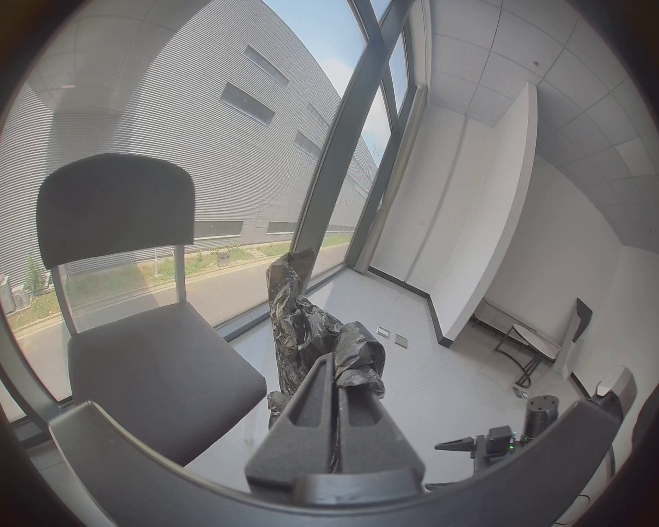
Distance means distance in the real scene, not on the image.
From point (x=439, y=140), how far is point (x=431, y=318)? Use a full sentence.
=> The distance of point (x=439, y=140) from point (x=431, y=318) is about 2.57 meters.
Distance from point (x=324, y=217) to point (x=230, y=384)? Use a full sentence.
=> Between point (x=230, y=384) and point (x=324, y=217), the distance is 0.97 meters.
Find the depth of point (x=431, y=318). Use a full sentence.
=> Point (x=431, y=318) lies at roughly 1.97 meters from the camera.
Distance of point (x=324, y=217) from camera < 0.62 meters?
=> nope
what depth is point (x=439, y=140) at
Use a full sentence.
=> Point (x=439, y=140) appears at a camera distance of 2.06 meters.
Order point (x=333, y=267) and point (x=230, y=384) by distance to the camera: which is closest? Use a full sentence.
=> Between point (x=230, y=384) and point (x=333, y=267), the nearer to the camera turns out to be point (x=230, y=384).
